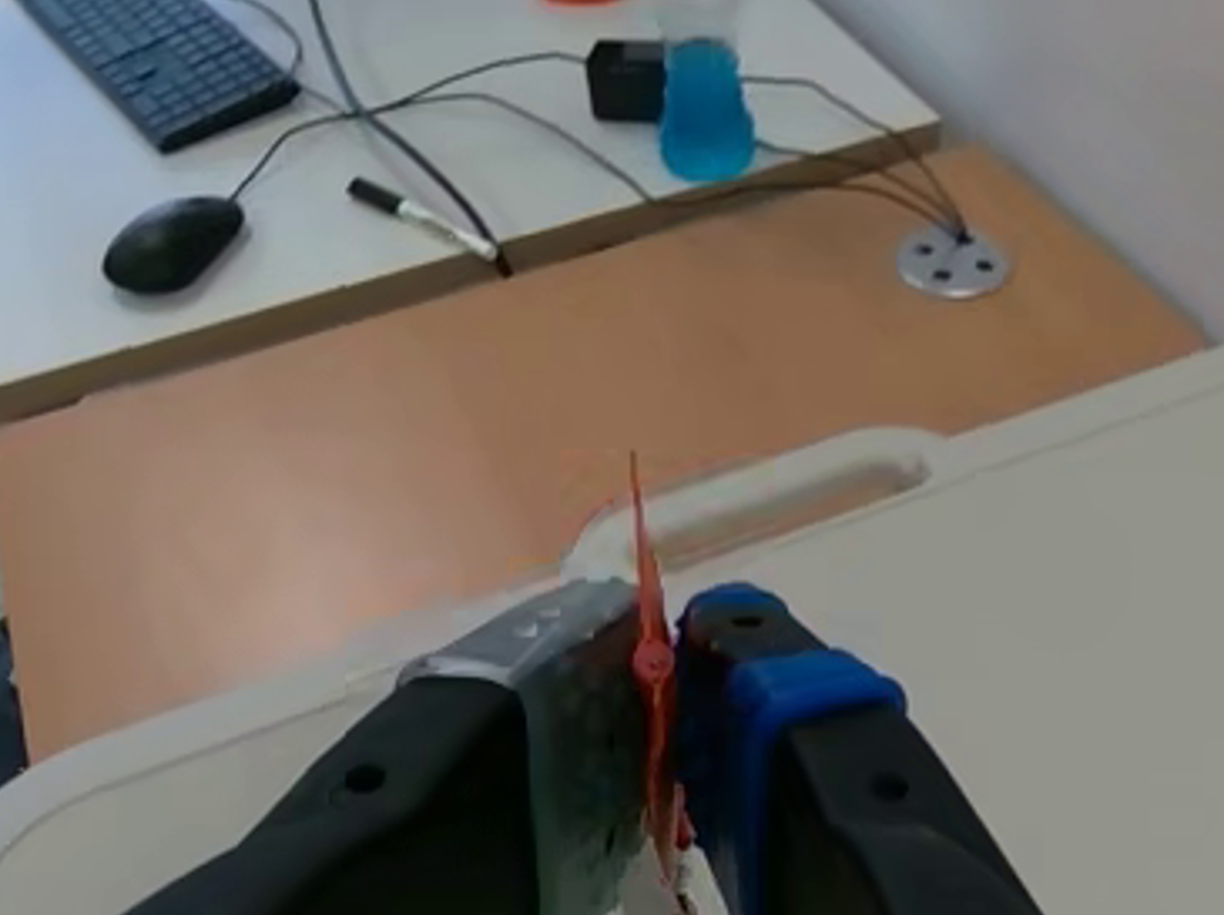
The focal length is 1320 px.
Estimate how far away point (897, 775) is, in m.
0.093
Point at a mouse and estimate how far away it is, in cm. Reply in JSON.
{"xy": [176, 246], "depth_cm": 84.9}
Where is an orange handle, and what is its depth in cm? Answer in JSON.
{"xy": [648, 685], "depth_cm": 12.5}
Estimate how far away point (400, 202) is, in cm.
90.2
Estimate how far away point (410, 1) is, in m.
1.110
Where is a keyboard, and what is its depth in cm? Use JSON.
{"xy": [142, 15], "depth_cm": 106.8}
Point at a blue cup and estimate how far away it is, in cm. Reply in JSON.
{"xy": [702, 115], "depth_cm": 91.9}
